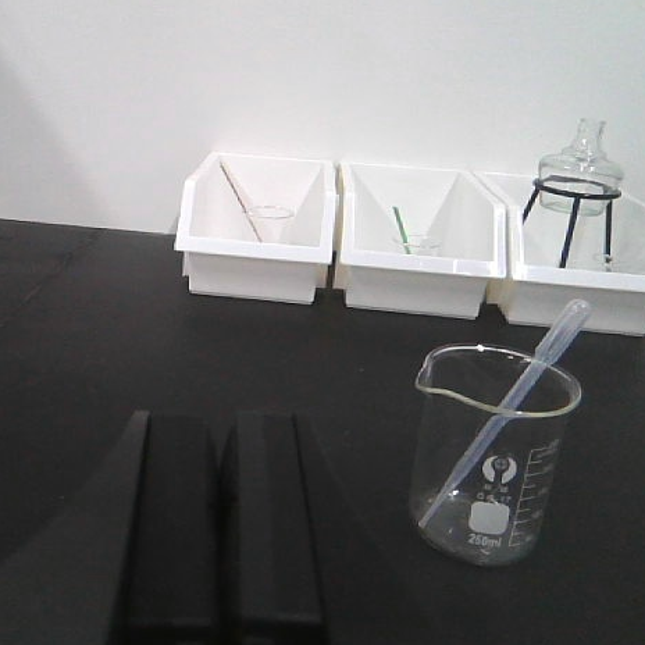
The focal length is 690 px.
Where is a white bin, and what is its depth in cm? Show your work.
Location: (441, 278)
Edge pixels: (342, 236), (504, 247)
Size in pixels = sqrt((504 - 342)^2 + (247 - 236)^2) = 162 px
Physical size: about 15.2 cm
Distance from the camera = focal length * physical size / size in pixels = 690 * 15.2 / 162 = 64.7 cm
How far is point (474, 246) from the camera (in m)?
0.712
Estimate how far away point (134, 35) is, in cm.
82.5
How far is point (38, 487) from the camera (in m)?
0.411
